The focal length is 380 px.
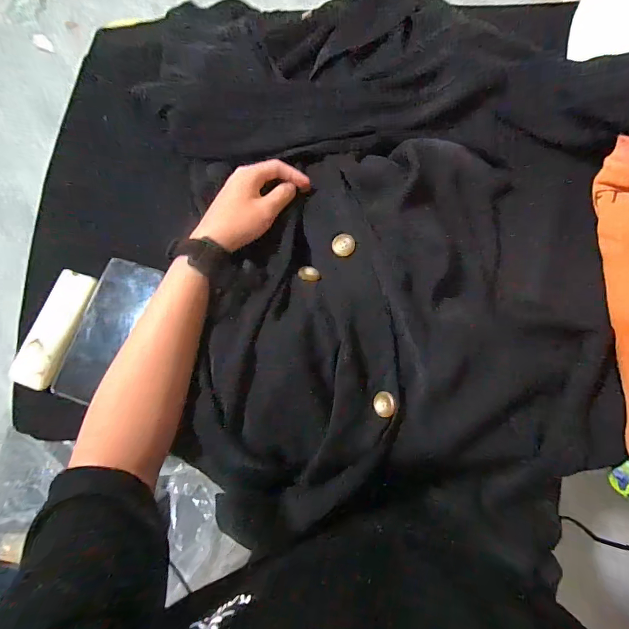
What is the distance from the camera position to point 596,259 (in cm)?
40.4

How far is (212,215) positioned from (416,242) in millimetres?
220

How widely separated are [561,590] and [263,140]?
1067mm

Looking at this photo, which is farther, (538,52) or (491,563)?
(538,52)

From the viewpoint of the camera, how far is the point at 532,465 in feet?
1.206

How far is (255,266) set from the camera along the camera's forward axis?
41.8 centimetres

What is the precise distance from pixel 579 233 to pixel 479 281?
125 millimetres

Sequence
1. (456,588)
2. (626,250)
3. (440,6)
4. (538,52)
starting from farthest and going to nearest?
(440,6)
(538,52)
(626,250)
(456,588)

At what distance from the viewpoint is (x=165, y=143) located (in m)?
0.454

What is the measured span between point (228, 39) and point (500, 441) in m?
0.598

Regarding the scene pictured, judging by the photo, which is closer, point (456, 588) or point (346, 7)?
point (456, 588)

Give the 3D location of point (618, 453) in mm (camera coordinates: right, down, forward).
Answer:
(299, 137, 371)

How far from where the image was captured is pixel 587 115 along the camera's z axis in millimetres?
414

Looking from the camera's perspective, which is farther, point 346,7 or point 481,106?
point 346,7

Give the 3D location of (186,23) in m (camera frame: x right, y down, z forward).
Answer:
(-0.179, -0.406, 0.528)

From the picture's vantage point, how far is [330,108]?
485 mm

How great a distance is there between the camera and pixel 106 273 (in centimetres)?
44.5

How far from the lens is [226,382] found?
394 millimetres

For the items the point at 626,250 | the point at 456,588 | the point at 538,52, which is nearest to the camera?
the point at 456,588

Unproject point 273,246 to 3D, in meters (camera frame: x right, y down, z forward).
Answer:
(-0.046, -0.077, 0.427)

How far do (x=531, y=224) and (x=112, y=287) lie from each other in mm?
490

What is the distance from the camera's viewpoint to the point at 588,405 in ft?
1.220

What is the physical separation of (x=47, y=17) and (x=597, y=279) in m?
2.141
